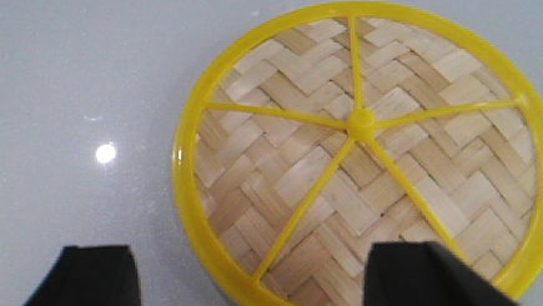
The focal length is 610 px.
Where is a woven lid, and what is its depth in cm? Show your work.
Pixel: (355, 125)
Edges: (189, 236), (540, 101)
Size in the image = √((540 - 189)² + (236 - 101)²) = 376 px
True size ≈ 21.6 cm
Depth = focal length × true size / size in the image = 610 × 21.6 / 376 = 35.0 cm
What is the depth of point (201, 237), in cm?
33.9
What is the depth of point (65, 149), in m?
0.399
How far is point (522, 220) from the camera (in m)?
0.323
